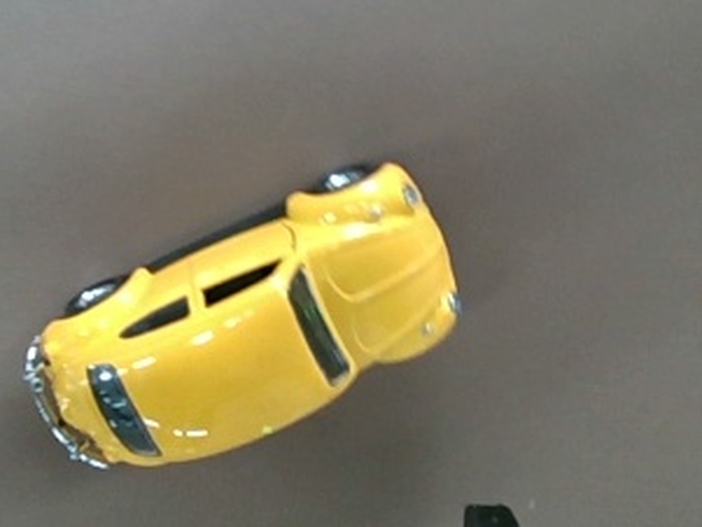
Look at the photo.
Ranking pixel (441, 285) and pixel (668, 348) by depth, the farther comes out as pixel (668, 348).
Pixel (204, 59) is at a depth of 219 mm.
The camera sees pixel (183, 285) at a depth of 216 mm.
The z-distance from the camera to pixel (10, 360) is 234 mm.
